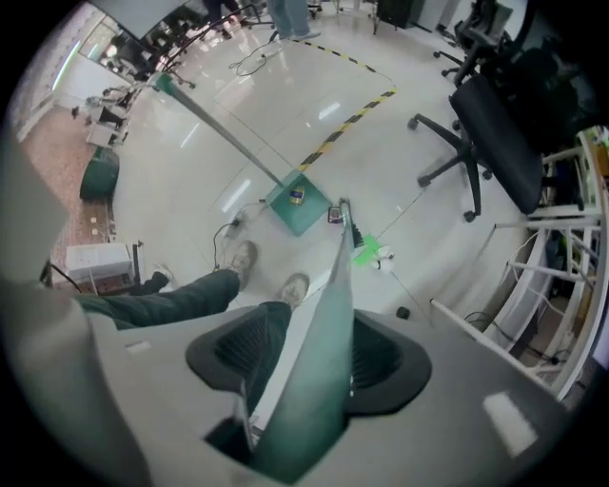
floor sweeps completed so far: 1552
For this image, is the dustpan at (297, 205) less than 100 cm away from the camera?

yep

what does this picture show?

it shows a green dustpan and bits of litter on a glossy floor, seen from above through a round wide-angle lens, with a person's legs and a black office chair nearby.

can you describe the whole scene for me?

it's a fisheye view looking down at a shiny pale floor in a cluttered workspace, with a green long-handled dustpan and some small litter on the floor. someone in dark trousers stands close by, and there's black and yellow striped tape on the floor. a black office chair and a white metal frame are on the right, with more people and equipment at the far end.

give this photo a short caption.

a green dustpan and scattered litter on a shiny workspace floor.

Which is farther away in this picture, point (380, 233) or point (227, 204)?

point (227, 204)

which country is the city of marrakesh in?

morocco

Compute the depth of point (176, 195) in camera coordinates.

approximately 88.5 cm

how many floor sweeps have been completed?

1552 floor sweeps have been completed so far.

Quick one: depth of point (209, 200)?

approximately 82.2 cm

